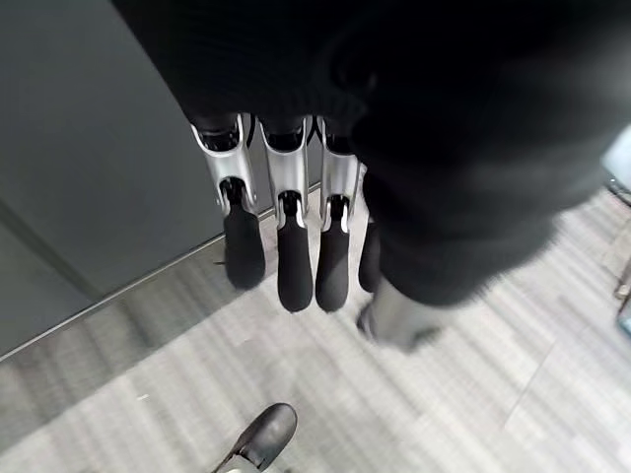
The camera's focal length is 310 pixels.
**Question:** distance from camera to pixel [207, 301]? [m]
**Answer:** The camera is 0.682 meters from pixel [207, 301].

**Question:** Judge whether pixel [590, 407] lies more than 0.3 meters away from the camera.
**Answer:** yes

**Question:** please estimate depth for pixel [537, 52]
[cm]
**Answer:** Roughly 4.5 centimeters.

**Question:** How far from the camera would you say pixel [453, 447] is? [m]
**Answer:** I'd estimate 0.619 meters.

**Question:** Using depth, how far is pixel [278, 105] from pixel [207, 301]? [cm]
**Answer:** Straight line: 67.2 centimeters.

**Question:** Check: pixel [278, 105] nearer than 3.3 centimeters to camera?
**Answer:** no

